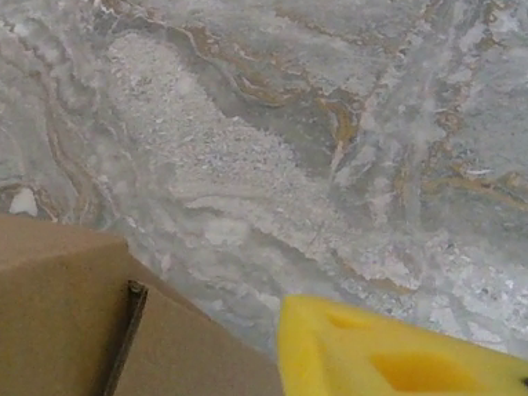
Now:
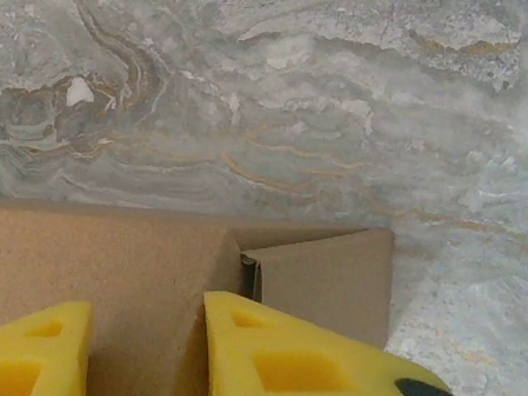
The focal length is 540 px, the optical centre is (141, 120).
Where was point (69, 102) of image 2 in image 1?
[12, 209]
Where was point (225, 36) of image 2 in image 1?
[174, 198]
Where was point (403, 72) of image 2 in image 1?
[318, 284]
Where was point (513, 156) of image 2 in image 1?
hidden
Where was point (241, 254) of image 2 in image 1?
on the gripper
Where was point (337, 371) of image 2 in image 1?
on the gripper
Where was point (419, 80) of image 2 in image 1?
[330, 296]
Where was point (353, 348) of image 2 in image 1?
on the gripper
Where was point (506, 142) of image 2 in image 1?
hidden
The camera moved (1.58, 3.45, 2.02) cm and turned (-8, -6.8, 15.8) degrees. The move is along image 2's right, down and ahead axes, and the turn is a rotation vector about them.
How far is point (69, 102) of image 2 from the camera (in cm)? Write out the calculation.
In image 1: (12, 209)
Lens distortion: small
Corrected for the turn = (12, 209) rotated by (8, 6.8, -15.8) degrees = (97, 155)
Parallax in y = 155 − 102 = 53 px
Pixels from centre = 155 − 120 = 35 px
Depth = (focal length × move down − pixels from centre × move ahead) / parallax = (540 × 3.45 − 35 × 2.02) / 53 = (1863 − 70.7) / 53 = 1792.3 / 53 = 33.8 cm
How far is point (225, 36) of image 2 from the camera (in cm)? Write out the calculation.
In image 1: (174, 198)
Lens distortion: small
Corrected for the turn = (174, 198) rotated by (8, 6.8, -15.8) degrees = (248, 103)
Parallax in y = 103 − 36 = 67 px
Pixels from centre = 103 − 120 = -17 px
Depth = (focal length × move down − pixels from centre × move ahead) / parallax = (540 × 3.45 − (-17) × 2.02) / 67 = (1863 − (-34.34)) / 67 = 1897.34 / 67 = 28.3 cm
